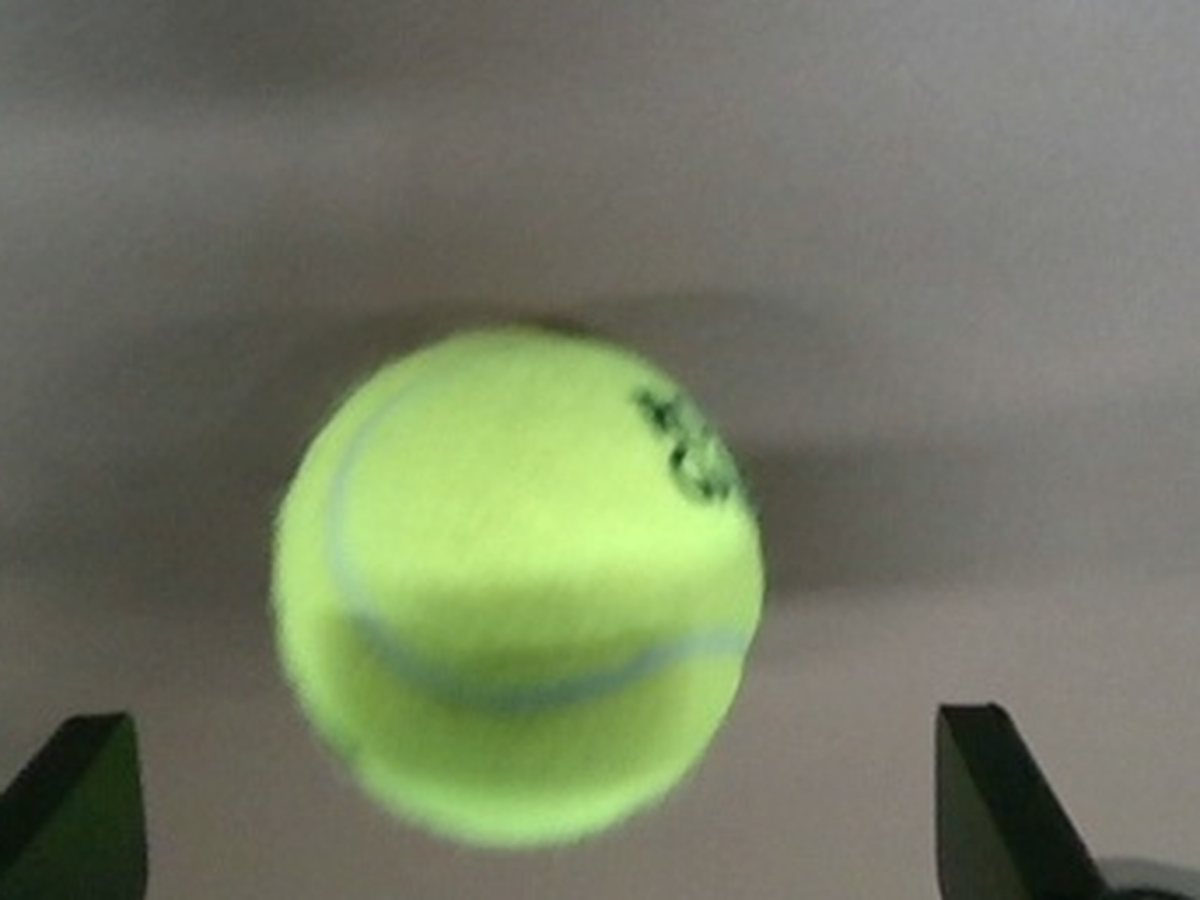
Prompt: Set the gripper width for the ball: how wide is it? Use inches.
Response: The ball: about 2.6 inches.

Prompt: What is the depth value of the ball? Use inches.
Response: 6.8 inches or so.

